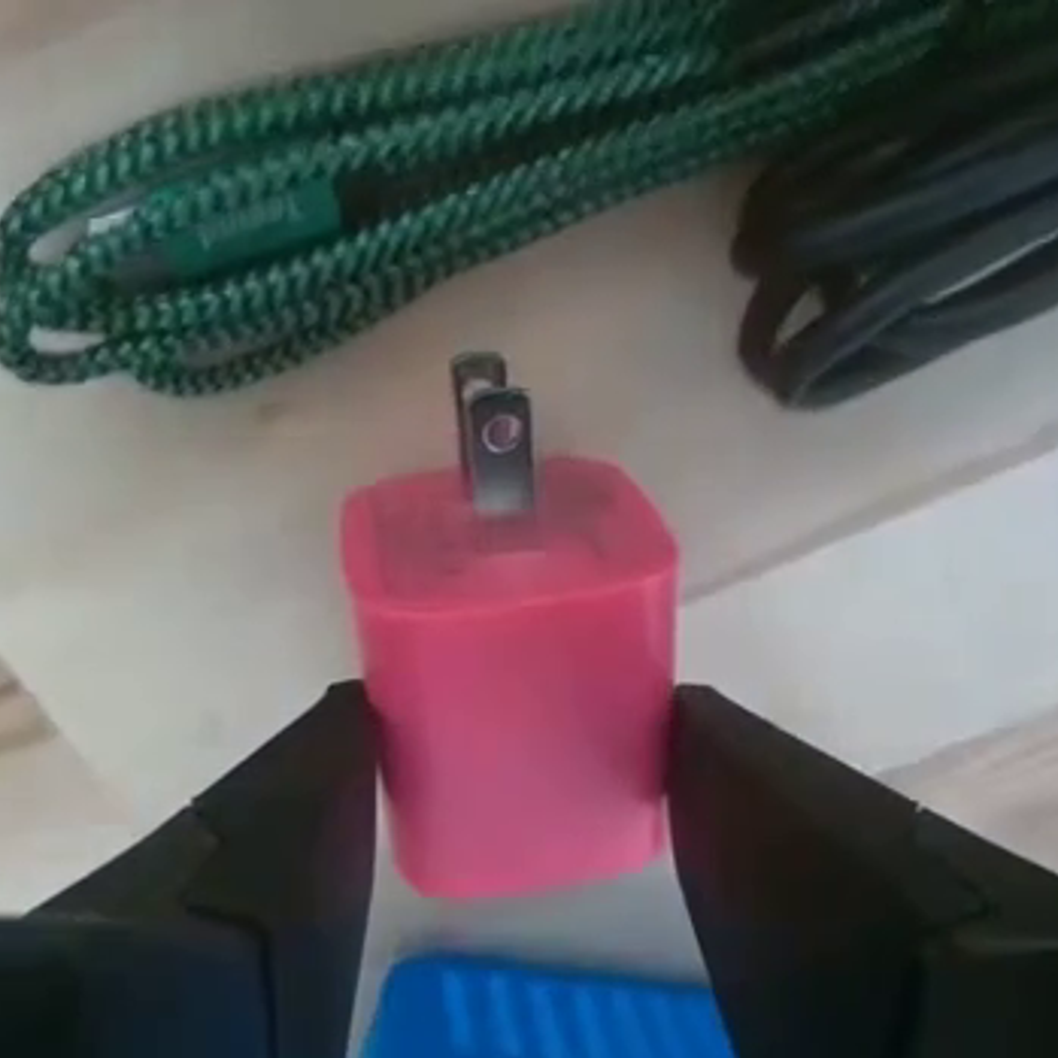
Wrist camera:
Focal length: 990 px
the pink charger measured width: 30 millimeters
the pink charger end-to-end length: 56 millimeters
